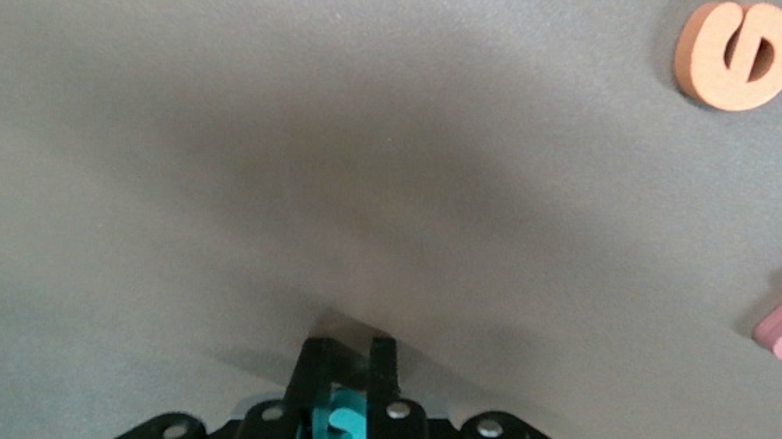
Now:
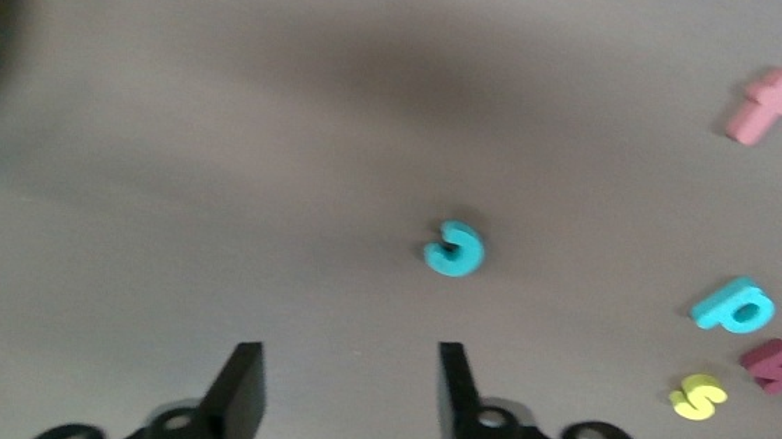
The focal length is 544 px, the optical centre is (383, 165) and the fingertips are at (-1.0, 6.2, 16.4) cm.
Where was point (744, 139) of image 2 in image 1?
[779, 349]
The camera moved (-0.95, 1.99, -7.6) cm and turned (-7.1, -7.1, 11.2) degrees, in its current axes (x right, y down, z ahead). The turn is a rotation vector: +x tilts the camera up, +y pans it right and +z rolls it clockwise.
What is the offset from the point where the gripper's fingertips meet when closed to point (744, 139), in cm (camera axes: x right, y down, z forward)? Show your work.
Match in image 1: (779, 349)
Lens distortion: small
Without the rotation = (779, 349) rotated by (7.1, 7.1, -11.2) degrees = (905, 200)
Parallax in x = 905 - 744 = 161 px
Pixels from centre = 905 - 383 = 522 px
Depth = (focal length * move right - pixels from centre * move ahead) / parallax = (544 * (-0.95) - 522 * (-7.6)) / 161 = (-516.8 - (-3967.2)) / 161 = 3450.4 / 161 = 21.4 cm
Right of the camera ~ 14.4 cm
Down from the camera ~ -1.1 cm
Offset = (right, down, depth) - fingertips = (14.4, -1.1, 21.4) - (-1.0, 6.2, 16.4) = (15.4, -7.3, 5.0) cm
Is that point where the fingertips would close? no
